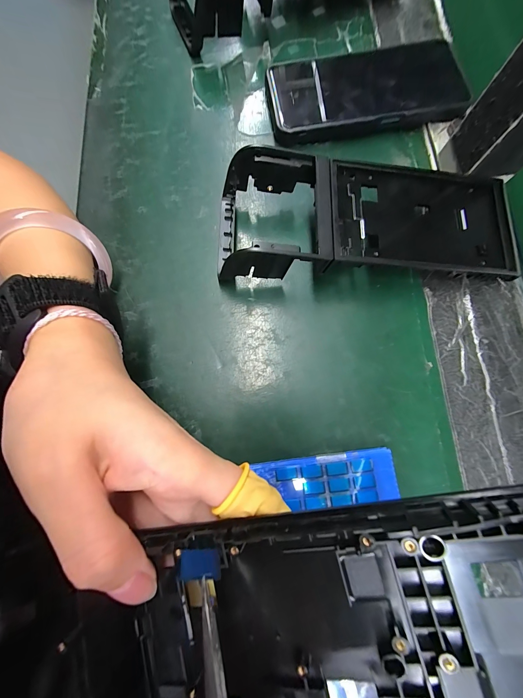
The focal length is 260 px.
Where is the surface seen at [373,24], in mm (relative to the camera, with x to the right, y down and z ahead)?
(114, -332, 266)

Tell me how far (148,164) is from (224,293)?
140mm

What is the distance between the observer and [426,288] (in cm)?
19.9

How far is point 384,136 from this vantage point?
231mm

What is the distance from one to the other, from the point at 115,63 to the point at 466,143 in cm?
33.0

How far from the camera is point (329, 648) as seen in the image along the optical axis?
72 millimetres

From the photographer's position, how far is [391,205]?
0.179 meters

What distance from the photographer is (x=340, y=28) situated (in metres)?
0.262

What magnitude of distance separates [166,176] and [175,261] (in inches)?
3.23

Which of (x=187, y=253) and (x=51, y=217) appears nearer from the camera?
(x=51, y=217)

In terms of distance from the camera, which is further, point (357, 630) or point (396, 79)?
point (396, 79)

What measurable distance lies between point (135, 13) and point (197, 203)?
258 millimetres

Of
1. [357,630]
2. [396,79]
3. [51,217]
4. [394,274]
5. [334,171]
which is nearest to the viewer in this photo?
[357,630]

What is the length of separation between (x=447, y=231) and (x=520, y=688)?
0.702 ft

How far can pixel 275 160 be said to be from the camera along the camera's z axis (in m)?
0.172

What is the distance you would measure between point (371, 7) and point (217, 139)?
231 mm

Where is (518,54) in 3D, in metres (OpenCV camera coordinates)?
(0.152, -0.174, 0.154)

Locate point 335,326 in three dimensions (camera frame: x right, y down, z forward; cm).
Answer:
(5.5, -1.7, 19.3)

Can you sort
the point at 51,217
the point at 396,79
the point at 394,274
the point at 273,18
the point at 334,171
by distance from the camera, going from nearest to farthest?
the point at 51,217 → the point at 334,171 → the point at 394,274 → the point at 396,79 → the point at 273,18

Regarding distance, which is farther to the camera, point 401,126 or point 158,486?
point 401,126

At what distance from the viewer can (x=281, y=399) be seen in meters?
0.180

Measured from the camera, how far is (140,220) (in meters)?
0.211

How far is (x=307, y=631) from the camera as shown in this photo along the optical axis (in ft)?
0.243
